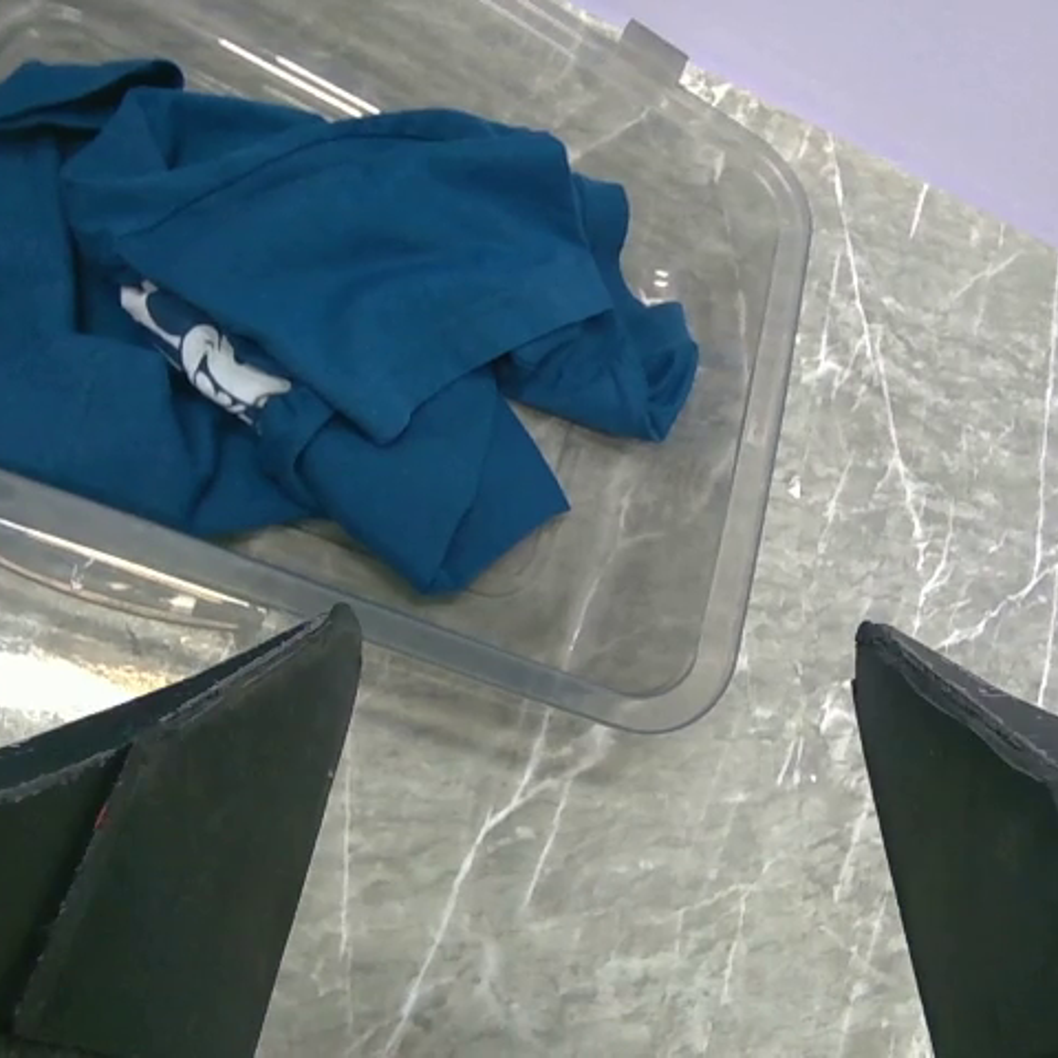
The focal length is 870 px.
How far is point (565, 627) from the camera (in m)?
0.40
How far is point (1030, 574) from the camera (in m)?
0.57
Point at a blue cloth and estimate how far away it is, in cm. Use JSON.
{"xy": [267, 314], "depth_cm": 32.8}
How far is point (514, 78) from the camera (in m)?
0.49
